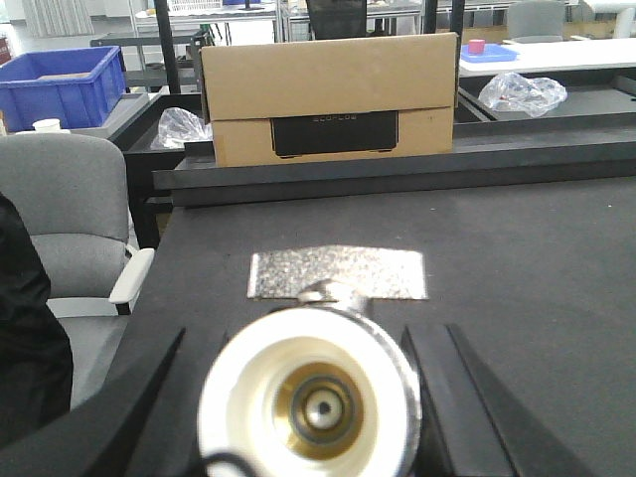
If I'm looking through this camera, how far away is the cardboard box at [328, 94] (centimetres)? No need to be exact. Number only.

89

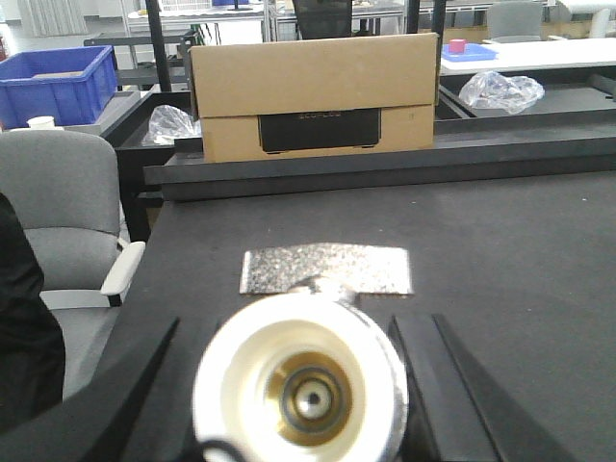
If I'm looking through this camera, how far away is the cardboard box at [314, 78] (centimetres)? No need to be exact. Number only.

88

